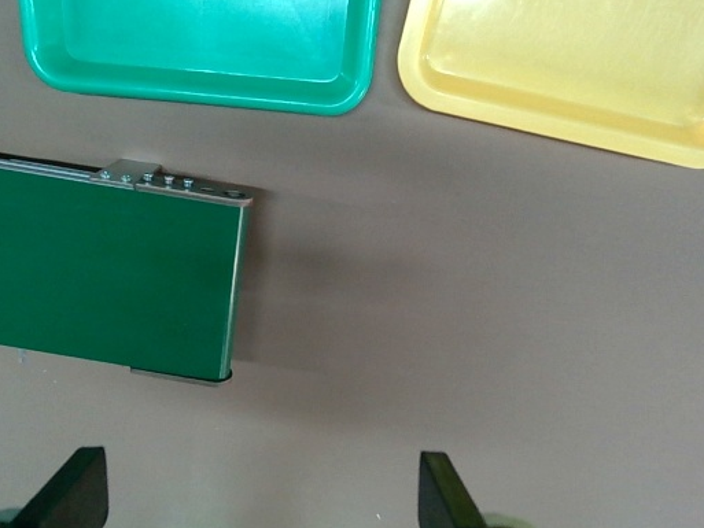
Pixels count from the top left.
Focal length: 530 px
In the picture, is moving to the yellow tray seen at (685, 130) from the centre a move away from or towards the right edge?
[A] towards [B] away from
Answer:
[A]
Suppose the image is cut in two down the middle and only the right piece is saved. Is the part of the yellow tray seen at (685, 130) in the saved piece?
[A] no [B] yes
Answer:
[B]
